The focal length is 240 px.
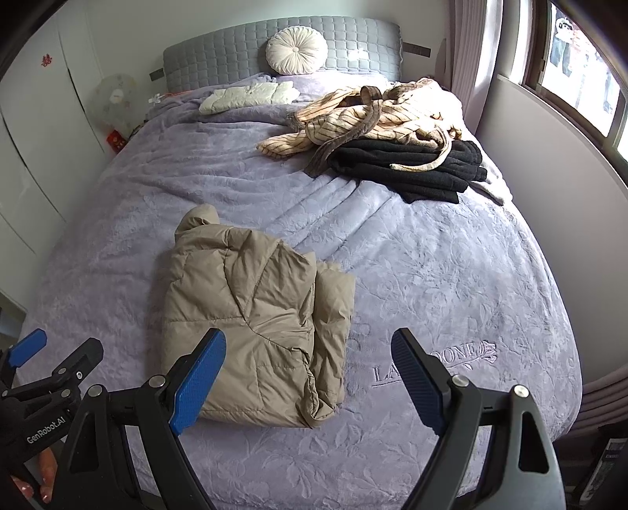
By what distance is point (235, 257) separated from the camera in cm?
36.6

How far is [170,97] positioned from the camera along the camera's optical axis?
1.079 m

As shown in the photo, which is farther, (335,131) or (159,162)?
(159,162)

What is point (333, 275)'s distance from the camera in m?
0.376

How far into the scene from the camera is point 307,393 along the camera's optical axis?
281 millimetres

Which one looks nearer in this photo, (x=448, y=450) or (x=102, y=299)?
(x=448, y=450)

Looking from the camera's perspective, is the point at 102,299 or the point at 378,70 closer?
the point at 102,299

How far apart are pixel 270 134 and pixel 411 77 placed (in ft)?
4.635

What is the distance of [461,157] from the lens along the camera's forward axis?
0.561 meters

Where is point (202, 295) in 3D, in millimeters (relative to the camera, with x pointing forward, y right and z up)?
(326, -155, -41)

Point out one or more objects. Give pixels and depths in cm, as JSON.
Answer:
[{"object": "striped robe", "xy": [353, 118], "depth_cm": 55.4}]

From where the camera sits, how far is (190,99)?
108.0 cm

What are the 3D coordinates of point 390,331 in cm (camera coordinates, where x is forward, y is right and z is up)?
(39.4, 14.1, -11.2)

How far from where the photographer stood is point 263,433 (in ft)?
0.999

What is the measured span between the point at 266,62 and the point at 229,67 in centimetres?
26.2

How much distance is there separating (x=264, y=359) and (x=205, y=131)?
3.598 feet

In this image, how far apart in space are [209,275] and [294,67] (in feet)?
4.768

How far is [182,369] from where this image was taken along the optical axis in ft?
0.281
